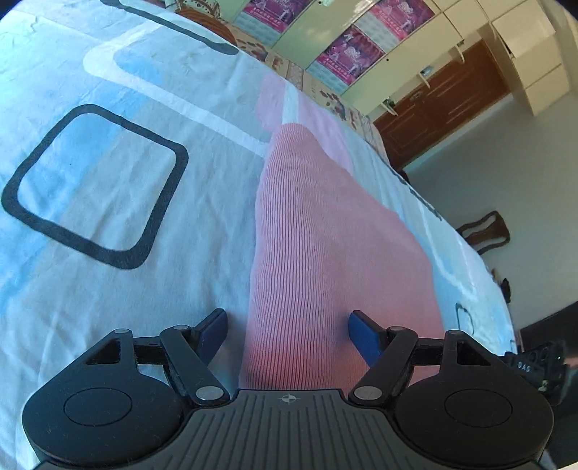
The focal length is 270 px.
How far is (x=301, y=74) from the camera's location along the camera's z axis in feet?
4.70

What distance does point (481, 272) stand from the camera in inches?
26.18

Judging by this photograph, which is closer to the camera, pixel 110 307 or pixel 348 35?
pixel 110 307

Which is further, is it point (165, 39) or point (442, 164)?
point (442, 164)

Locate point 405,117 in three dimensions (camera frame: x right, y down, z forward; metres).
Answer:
(1.356, -1.573, 2.705)

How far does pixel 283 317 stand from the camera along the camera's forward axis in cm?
13.5

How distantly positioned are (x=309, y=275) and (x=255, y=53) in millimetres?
1476

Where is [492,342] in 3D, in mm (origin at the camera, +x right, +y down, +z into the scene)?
(482, 219, 487)

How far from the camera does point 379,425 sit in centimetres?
4.9

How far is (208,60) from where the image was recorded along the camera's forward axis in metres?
0.26

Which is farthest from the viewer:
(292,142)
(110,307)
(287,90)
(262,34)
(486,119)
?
(486,119)

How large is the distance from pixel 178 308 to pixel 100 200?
79 mm

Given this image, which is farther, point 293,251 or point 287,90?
point 287,90

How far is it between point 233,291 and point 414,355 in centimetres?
11.1

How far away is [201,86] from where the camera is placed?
0.23 metres

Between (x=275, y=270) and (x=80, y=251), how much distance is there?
4.28 inches

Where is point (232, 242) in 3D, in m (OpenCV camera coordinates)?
(-0.039, -0.006, 0.177)

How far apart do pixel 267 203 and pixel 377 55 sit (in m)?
2.39

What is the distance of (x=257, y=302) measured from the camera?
14.2 centimetres

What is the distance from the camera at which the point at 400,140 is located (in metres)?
2.99

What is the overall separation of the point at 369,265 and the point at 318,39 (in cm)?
227.1

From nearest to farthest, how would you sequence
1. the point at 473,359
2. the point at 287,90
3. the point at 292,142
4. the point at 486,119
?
the point at 473,359 < the point at 292,142 < the point at 287,90 < the point at 486,119

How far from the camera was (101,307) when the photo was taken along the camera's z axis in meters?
0.11
